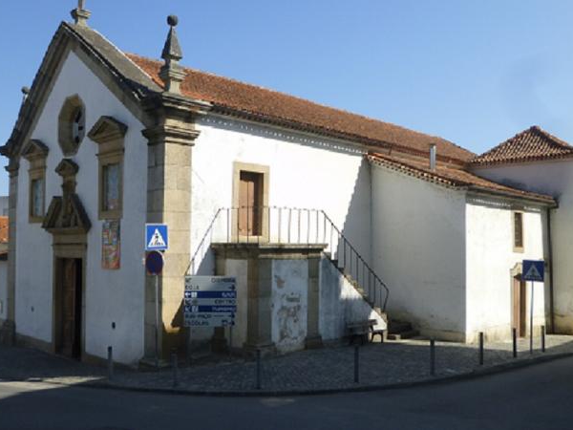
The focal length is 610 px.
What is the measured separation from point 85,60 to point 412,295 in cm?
1158

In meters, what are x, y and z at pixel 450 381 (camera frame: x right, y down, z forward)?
(3.36, 3.42, 12.38)

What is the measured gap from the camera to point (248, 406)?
1014 centimetres

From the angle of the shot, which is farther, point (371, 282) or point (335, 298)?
point (371, 282)

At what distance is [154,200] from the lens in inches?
555

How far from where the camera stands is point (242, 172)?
632 inches

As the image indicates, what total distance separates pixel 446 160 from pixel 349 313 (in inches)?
373

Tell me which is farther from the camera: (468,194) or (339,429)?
(468,194)

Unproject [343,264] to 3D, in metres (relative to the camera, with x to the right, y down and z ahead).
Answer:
(1.76, 1.52, 18.79)

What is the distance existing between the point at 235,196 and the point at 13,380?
6575 millimetres

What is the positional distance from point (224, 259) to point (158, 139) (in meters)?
3.25

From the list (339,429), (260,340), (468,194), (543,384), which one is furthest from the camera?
(468,194)

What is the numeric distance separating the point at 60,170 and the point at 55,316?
13.7ft

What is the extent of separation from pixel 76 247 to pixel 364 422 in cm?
1070

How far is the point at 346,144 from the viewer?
62.1ft

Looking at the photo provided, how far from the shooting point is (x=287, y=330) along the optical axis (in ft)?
48.4

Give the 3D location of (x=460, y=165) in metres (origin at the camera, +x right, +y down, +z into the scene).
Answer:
(6.88, -1.94, 23.81)

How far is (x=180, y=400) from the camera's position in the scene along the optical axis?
10.8m

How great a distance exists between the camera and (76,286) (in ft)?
56.1

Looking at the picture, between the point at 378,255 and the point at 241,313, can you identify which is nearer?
the point at 241,313

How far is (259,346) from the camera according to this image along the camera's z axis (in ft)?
45.9

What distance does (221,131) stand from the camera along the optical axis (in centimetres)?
1531

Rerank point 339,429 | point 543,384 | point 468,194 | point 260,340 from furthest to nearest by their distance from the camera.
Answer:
point 468,194 → point 260,340 → point 543,384 → point 339,429
